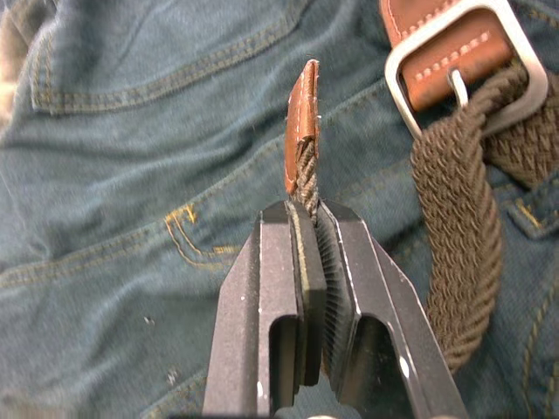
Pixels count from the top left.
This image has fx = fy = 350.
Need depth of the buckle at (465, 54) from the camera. About 111 millimeters from the camera.
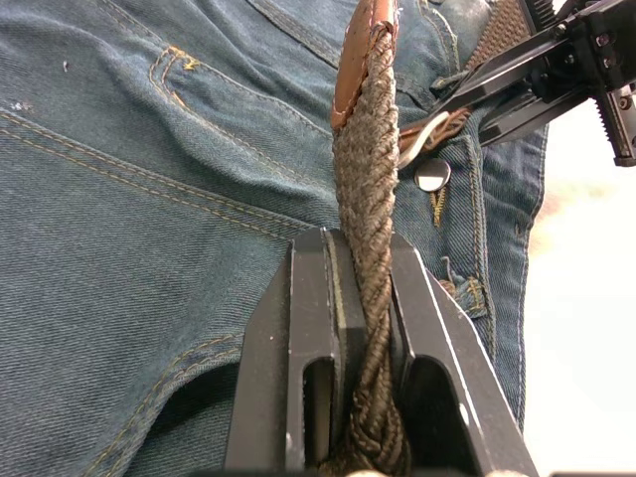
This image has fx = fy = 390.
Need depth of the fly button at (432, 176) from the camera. About 202 millimeters from the camera.
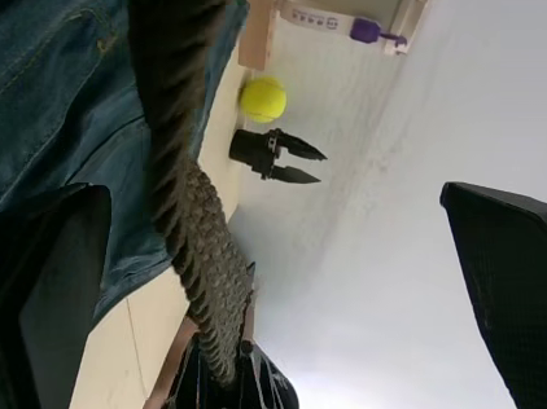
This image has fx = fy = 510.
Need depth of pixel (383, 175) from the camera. About 818 millimeters from the camera.
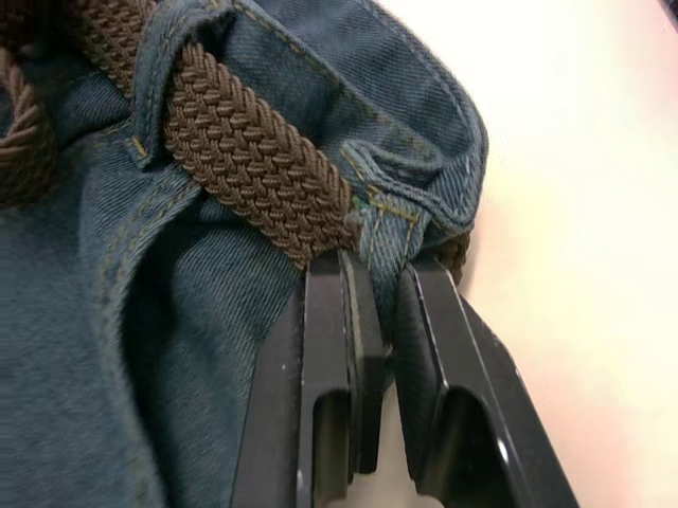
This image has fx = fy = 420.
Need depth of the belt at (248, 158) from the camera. About 92 millimeters from the camera.
